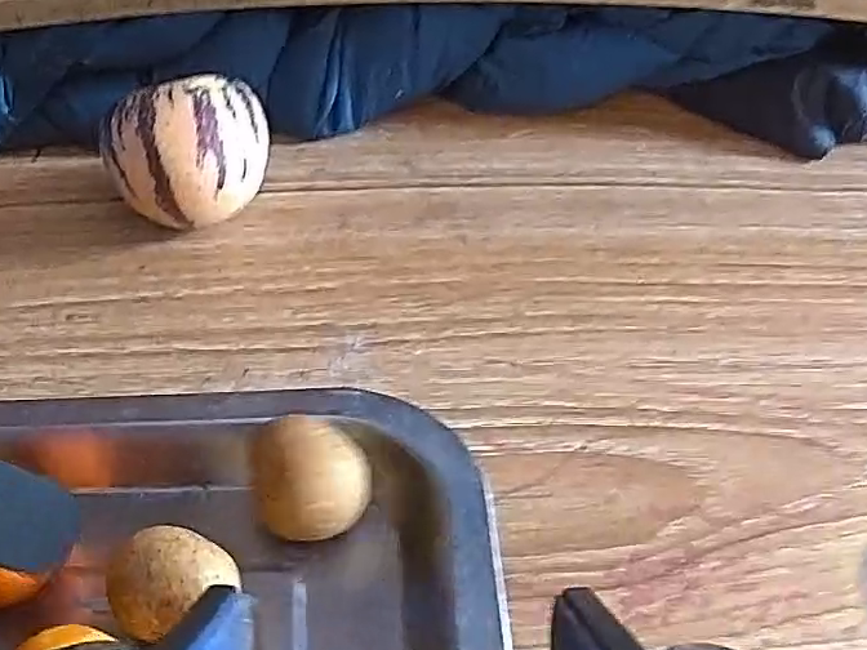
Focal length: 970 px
**Question:** Which side of the striped melon located at (183, 150) would you tap to send it away from the middle of the picture, left or right?
**Answer:** Right.

**Question:** If the camera had to dodge the striped melon located at (183, 150), which way should it dodge, left or right?
**Answer:** Right.

